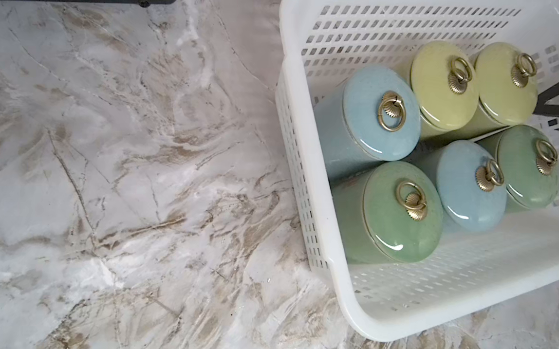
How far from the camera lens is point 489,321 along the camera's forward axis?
42.0 centimetres

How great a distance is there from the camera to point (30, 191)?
9.59 inches

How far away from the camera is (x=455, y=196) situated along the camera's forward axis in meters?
0.317

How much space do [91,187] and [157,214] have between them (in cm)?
6.0

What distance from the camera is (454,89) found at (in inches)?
12.66

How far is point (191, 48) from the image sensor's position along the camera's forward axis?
1.086 feet

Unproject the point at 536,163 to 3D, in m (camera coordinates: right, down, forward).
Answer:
(0.238, -0.007, 0.349)

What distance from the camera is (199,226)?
0.295 metres

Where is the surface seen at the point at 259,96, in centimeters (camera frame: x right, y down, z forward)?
(-2.4, -7.5, 35.2)

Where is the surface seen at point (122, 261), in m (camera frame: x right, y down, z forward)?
(-0.136, 0.070, 0.261)

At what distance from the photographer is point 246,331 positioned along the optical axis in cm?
29.2

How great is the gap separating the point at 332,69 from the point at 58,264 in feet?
1.011

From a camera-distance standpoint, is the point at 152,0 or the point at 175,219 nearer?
the point at 175,219

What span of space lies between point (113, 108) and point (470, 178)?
0.329 meters

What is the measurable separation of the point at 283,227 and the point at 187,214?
0.097 m

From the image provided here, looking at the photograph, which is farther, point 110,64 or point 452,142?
point 452,142

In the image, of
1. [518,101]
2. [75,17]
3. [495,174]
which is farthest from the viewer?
[518,101]

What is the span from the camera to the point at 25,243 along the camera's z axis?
0.234 metres

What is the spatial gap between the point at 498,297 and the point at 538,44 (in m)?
0.283

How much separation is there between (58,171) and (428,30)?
0.375 metres

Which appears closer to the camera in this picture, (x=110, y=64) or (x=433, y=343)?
(x=110, y=64)

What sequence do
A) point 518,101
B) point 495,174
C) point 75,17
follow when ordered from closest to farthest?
1. point 75,17
2. point 495,174
3. point 518,101

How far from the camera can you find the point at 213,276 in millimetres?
289
